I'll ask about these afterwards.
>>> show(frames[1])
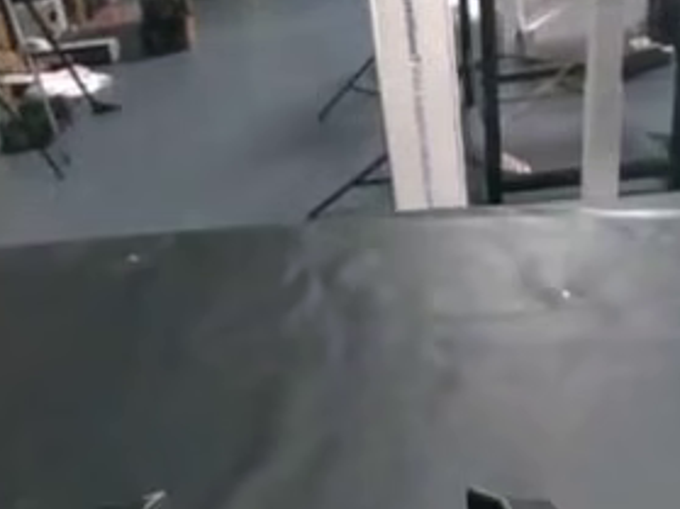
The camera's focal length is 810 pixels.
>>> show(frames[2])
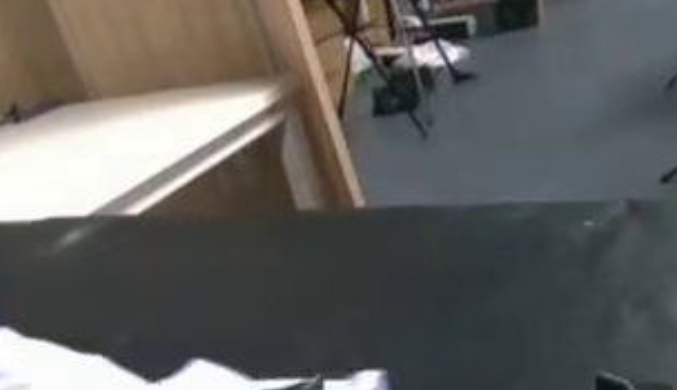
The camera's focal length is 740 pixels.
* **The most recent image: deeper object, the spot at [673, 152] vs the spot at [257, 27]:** the spot at [673, 152]
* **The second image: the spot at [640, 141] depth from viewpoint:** 2.65 metres
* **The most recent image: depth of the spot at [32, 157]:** 1.28 metres
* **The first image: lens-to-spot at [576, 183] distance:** 2.28 metres
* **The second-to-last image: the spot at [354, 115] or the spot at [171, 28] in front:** the spot at [354, 115]
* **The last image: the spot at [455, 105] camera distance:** 3.69 metres
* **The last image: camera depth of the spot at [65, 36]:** 1.81 metres
